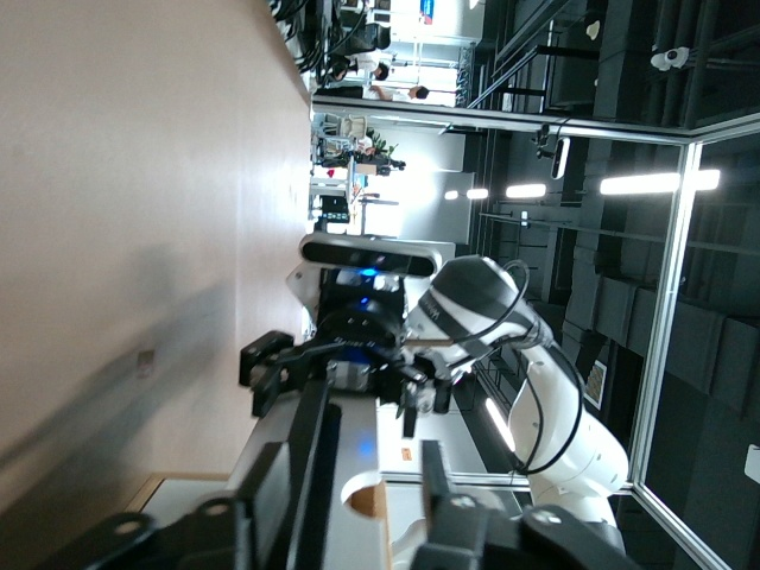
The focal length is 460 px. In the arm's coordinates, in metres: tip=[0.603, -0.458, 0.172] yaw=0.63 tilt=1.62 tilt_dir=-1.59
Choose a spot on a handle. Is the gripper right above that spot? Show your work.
Handle: at (308, 462)
Where the gripper would land: left of the image
Error right in the image ≈ -0.028 m, ignoring height (the point only appears right of the landing spot because of the viewpoint)
Error up in the image ≈ -0.014 m
Image right, in the arm's axes = (cos(yaw), sin(yaw)) = (cos(0.63), sin(0.63)) = (0.808, 0.589)
Image up, in the arm's axes = (-sin(yaw), cos(yaw)) = (-0.589, 0.808)
Move = error right × image right + error up × image up = -0.028 × (0.808, 0.589) + (-0.014) × (-0.589, 0.808) = (-0.014, -0.028) m
New position = tip + move = (0.603, -0.458) + (-0.014, -0.028) = (0.589, -0.486) m
Distance to move = √((-0.014)² + (-0.028)²) = 0.031 m
Lined up (within 0.02 m)? 0.031 ≥ 0.02, so no
